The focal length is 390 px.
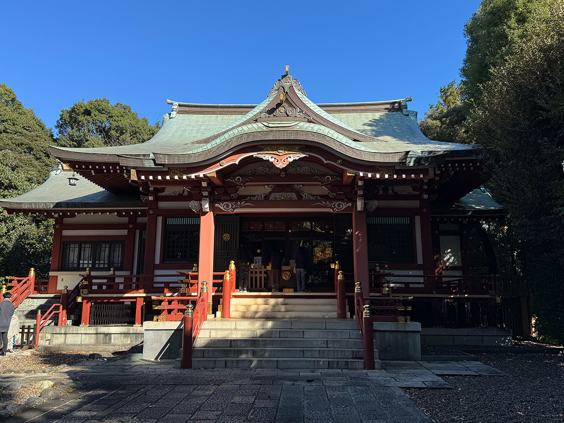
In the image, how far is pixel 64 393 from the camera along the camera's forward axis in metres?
6.20

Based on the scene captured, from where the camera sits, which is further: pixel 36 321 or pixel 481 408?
pixel 36 321

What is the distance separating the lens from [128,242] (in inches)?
585

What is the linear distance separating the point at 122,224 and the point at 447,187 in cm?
1204

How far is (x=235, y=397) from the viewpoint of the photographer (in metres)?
5.84

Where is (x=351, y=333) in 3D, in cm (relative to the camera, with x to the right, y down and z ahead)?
(162, 284, 906)

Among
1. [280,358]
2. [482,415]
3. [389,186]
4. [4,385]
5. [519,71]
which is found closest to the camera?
[482,415]

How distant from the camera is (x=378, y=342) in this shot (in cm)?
897

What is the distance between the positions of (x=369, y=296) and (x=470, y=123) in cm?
905

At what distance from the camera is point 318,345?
8.70 metres

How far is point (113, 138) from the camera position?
3897 cm

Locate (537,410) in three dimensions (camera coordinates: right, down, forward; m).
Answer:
(3.58, 2.78, 5.45)

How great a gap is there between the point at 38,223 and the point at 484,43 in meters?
23.2

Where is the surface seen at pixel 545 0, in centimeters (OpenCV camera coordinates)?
(832, -665, 1230)

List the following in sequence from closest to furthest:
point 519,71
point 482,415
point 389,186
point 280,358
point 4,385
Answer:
1. point 482,415
2. point 4,385
3. point 280,358
4. point 519,71
5. point 389,186

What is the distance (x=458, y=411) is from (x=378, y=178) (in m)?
6.18

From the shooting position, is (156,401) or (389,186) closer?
(156,401)

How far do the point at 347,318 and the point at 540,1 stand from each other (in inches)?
463

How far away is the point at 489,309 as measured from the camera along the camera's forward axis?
11.8 m

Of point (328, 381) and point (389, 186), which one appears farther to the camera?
point (389, 186)

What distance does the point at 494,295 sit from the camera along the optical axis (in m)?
11.5

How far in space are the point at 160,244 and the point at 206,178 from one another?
3.79m

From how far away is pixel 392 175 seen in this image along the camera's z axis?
10.2 m
